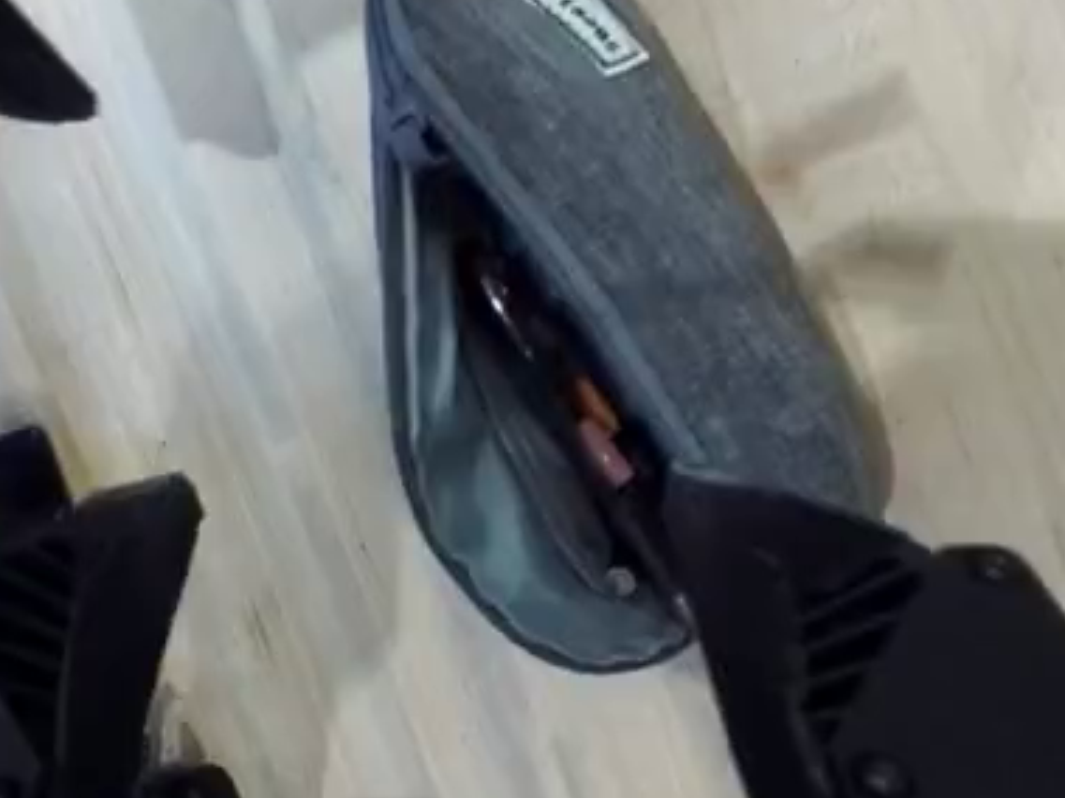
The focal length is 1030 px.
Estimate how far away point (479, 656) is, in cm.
39.3
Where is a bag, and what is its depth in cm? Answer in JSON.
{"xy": [577, 240], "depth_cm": 25.3}
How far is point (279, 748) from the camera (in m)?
0.44
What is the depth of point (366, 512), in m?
0.40
